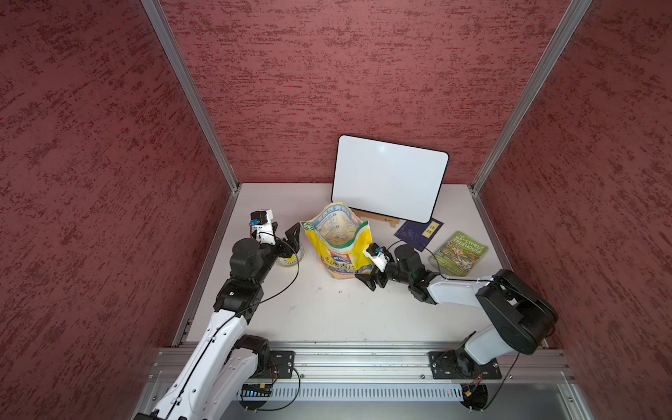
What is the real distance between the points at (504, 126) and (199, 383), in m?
1.23
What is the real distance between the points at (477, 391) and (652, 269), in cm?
51.1
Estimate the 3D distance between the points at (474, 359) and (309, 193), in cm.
88.3
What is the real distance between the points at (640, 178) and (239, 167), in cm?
132.2
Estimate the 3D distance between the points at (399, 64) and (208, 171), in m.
0.84
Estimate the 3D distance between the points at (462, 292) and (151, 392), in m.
0.88
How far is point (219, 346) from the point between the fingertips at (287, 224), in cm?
35.3
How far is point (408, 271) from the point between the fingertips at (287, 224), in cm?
37.2
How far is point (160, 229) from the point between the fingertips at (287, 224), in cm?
39.2
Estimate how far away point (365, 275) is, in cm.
79.4
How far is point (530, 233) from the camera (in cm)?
91.5
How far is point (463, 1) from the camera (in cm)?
71.7
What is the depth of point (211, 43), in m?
0.81
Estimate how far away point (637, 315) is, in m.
0.58
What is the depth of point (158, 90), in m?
0.76
